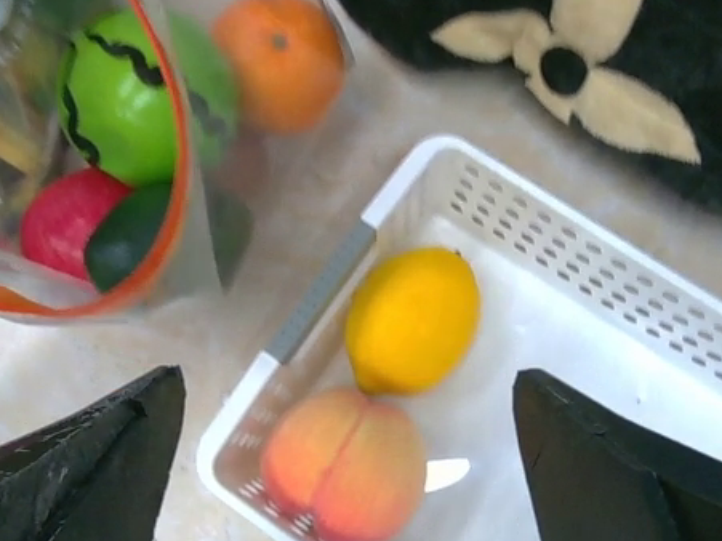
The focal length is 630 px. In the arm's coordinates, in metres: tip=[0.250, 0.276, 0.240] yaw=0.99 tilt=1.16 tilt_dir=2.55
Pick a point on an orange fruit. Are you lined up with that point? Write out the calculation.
Orange fruit: pixel (277, 55)
Going straight down, the gripper lands at: (350, 426)
Gap right in the image ~ -0.038 m
Gap up in the image ~ 0.181 m
Image right, in the arm's axes = (cos(yaw), sin(yaw)) = (cos(0.99), sin(0.99)) = (0.549, 0.836)
Image up, in the arm's axes = (-sin(yaw), cos(yaw)) = (-0.836, 0.549)
Move = gap right * image right + gap up * image up = -0.038 * (0.549, 0.836) + 0.181 * (-0.836, 0.549) = (-0.172, 0.068) m
Goal = tip + move = (0.250, 0.276) + (-0.172, 0.068) = (0.078, 0.344) m
Length of the move = sqrt((-0.172)**2 + 0.068**2) = 0.185 m
Lined up (within 0.02 m)? 0.185 >= 0.02, so no
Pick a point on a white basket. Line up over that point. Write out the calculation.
White basket: pixel (653, 316)
Going straight down, the gripper lands at: (350, 426)
Gap right in the image ~ 0.165 m
Gap up in the image ~ 0.060 m
Image right, in the arm's axes = (cos(yaw), sin(yaw)) = (cos(0.99), sin(0.99)) = (0.549, 0.836)
Image up, in the arm's axes = (-sin(yaw), cos(yaw)) = (-0.836, 0.549)
Move = gap right * image right + gap up * image up = 0.165 * (0.549, 0.836) + 0.060 * (-0.836, 0.549) = (0.040, 0.171) m
Goal = tip + move = (0.250, 0.276) + (0.040, 0.171) = (0.290, 0.447) m
Length of the move = sqrt(0.040**2 + 0.171**2) = 0.176 m
Lined up to begin with (within 0.02 m)? 0.176 >= 0.02, so no
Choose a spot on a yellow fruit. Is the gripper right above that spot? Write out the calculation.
Yellow fruit: pixel (412, 319)
Going straight down, the gripper lands at: (350, 426)
Gap right in the image ~ 0.031 m
Gap up in the image ~ 0.053 m
Image right, in the arm's axes = (cos(yaw), sin(yaw)) = (cos(0.99), sin(0.99)) = (0.549, 0.836)
Image up, in the arm's axes = (-sin(yaw), cos(yaw)) = (-0.836, 0.549)
Move = gap right * image right + gap up * image up = 0.031 * (0.549, 0.836) + 0.053 * (-0.836, 0.549) = (-0.027, 0.055) m
Goal = tip + move = (0.250, 0.276) + (-0.027, 0.055) = (0.223, 0.331) m
Length of the move = sqrt((-0.027)**2 + 0.055**2) = 0.061 m
Lined up (within 0.02 m)? 0.061 >= 0.02, so no
